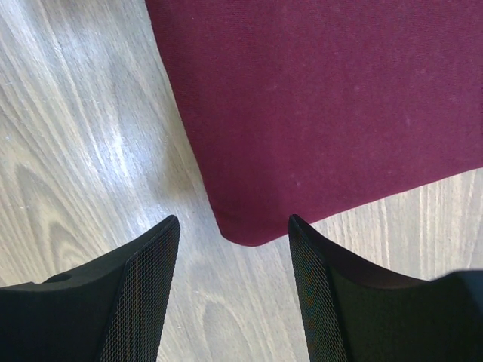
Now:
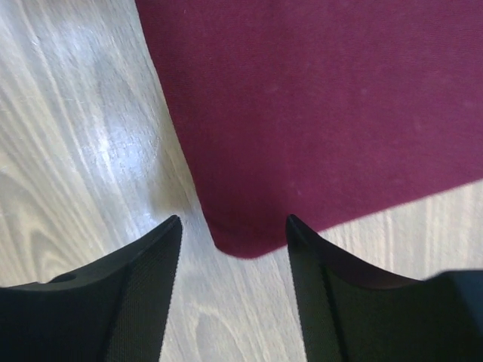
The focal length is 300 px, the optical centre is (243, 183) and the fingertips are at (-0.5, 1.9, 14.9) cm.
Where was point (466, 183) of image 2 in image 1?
[454, 173]
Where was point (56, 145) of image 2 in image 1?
[74, 142]
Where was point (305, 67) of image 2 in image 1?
[301, 67]
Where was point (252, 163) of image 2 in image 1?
[254, 156]
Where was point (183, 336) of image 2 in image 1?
[190, 324]
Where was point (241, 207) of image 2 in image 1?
[245, 198]
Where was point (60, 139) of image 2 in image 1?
[78, 136]
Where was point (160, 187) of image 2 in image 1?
[169, 180]
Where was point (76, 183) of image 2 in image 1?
[92, 177]
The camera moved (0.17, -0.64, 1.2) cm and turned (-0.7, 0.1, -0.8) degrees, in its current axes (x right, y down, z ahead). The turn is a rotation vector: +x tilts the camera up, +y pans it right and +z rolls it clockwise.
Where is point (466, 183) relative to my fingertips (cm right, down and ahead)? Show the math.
Same point in image 1: (454, 173)
Lens distortion: too large to triangulate
Depth by eye ≈ 17.8 cm
Right of the camera ≈ 13.5 cm
Down from the camera ≈ 0.0 cm
Offset = (right, down, depth) - fingertips = (13.5, 0.0, 17.8) - (-0.5, 1.9, 14.9) = (14.0, -1.9, 2.9) cm
Between the fingers? no
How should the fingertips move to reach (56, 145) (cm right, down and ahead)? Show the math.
Same point in image 1: (74, 142)
Lens distortion: small
With the camera's turn undone = (74, 142) rotated by (0.7, -0.1, 0.8) degrees = (74, 136)
Disparity in x = 74 - 56 = 18 px
Pixels from centre = 74 - 243 = -169 px
Depth = (focal length * move right - pixels from centre * move ahead) / disparity = (300 * 0.17 - (-169) * 1.2) / 18 = (51 - (-202.8)) / 18 = 253.8 / 18 = 14.1 cm
Right of the camera = (x - centre x) * depth / focal length = (56 - 243) * 14.1 / 300 = -8.8 cm
Down from the camera = (y - centre y) * depth / focal length = (145 - 183) * 14.1 / 300 = -1.8 cm
Offset = (right, down, depth) - fingertips = (-8.8, -1.8, 14.1) - (-0.5, 1.9, 14.9) = (-8.3, -3.7, -0.8) cm
Between the fingers? no
